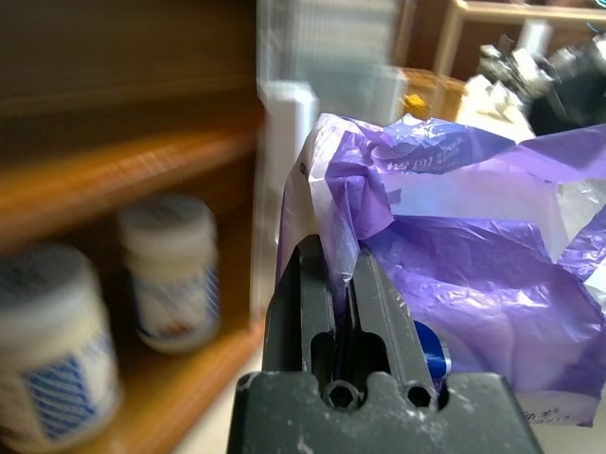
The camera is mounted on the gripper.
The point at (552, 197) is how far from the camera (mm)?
123 millimetres.
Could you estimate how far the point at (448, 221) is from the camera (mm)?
121 millimetres.
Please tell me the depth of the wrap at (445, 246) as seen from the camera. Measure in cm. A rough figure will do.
12 centimetres.
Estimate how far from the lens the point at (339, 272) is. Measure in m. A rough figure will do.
0.08 metres.
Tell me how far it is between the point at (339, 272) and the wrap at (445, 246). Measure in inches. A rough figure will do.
2 inches.
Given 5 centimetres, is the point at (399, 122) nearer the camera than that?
No.
